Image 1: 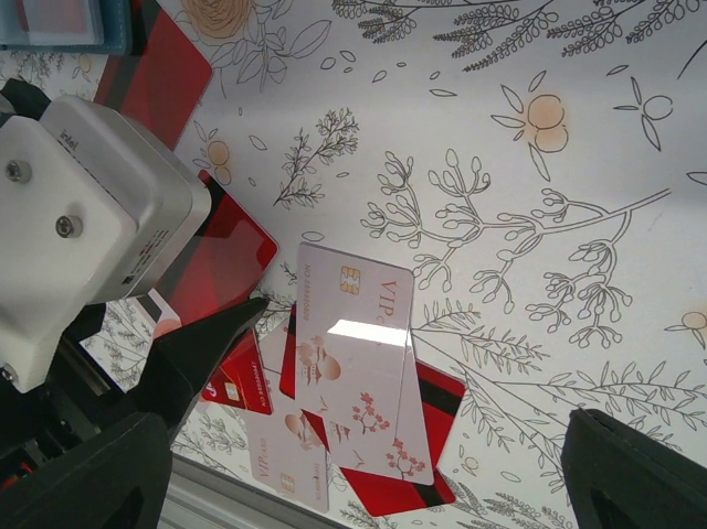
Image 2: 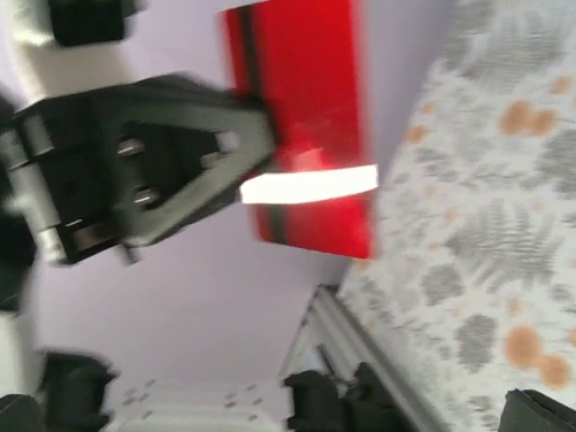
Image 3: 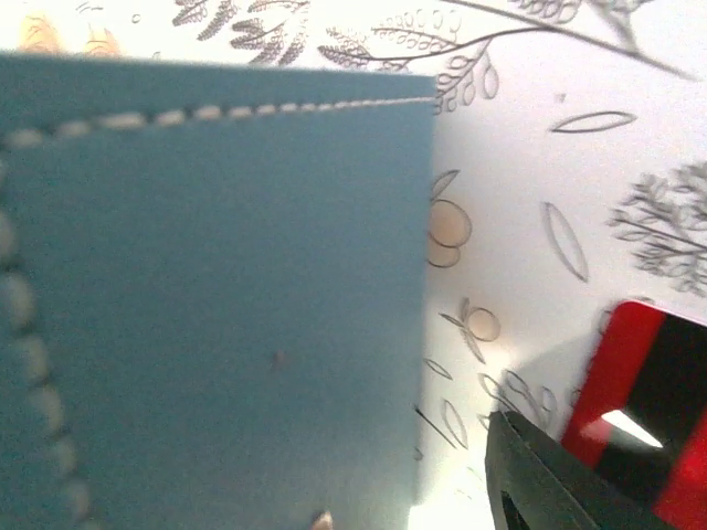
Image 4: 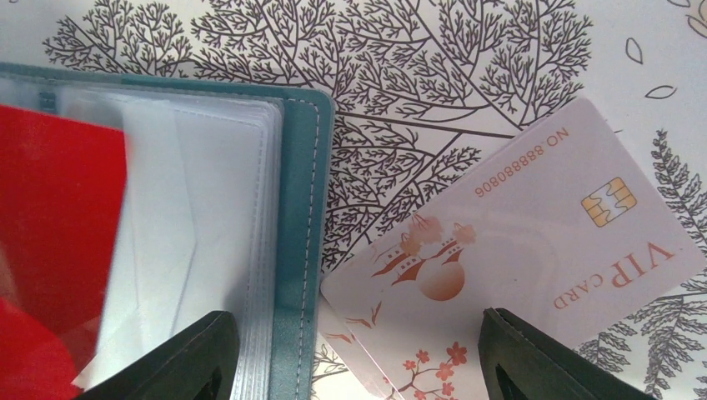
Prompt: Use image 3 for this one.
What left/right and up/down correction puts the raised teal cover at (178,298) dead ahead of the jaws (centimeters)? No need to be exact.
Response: left: 2 / up: 5

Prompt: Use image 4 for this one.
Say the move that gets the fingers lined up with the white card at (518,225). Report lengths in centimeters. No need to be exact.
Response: right: 4 / up: 3

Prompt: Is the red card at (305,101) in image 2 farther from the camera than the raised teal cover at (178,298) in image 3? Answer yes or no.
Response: Yes.

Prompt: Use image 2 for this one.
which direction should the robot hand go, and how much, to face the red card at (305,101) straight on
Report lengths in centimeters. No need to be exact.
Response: right: 1 / up: 4

